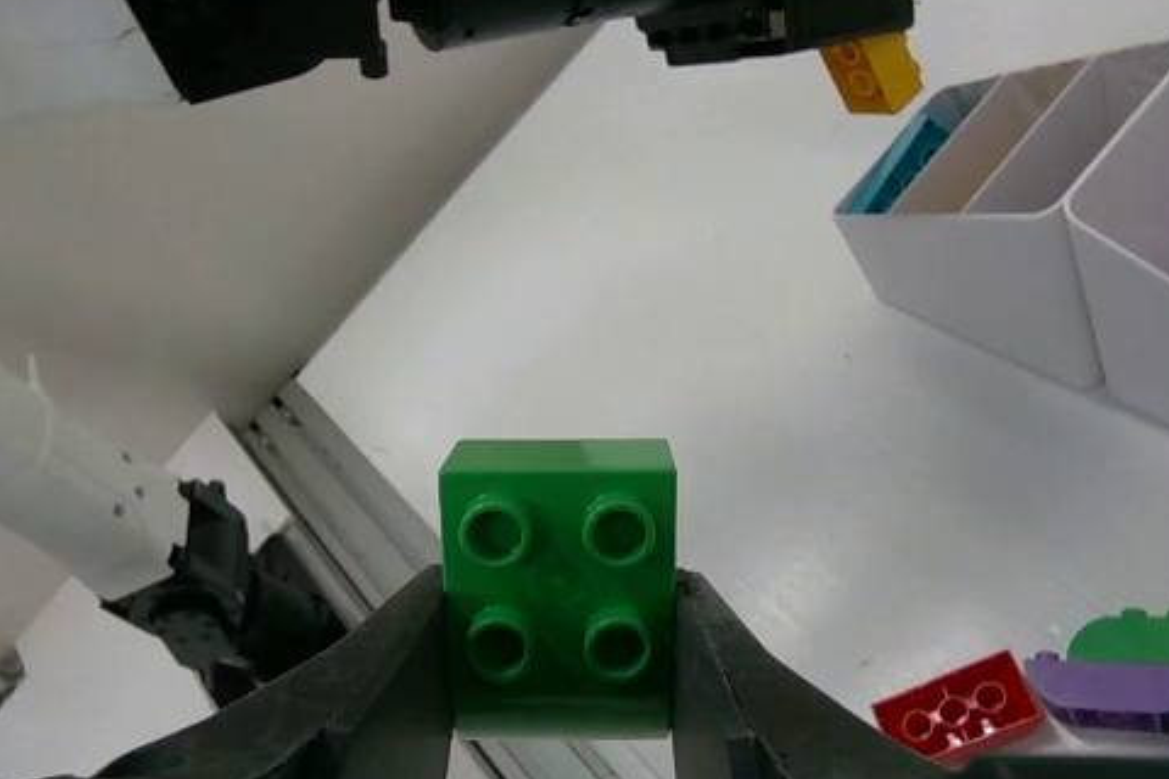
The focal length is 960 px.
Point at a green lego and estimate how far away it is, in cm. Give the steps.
Pixel: (561, 529)
Endpoints: (557, 441), (557, 733)
Size in the image = 733 - 441 = 292 px
Actual size ~ 4.1 cm
Distance from the camera = focal length * actual size / size in the image = 960 * 4.1 / 292 = 13.5 cm
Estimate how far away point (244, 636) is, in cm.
58.3
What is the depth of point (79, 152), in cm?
70.6
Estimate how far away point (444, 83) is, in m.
0.842
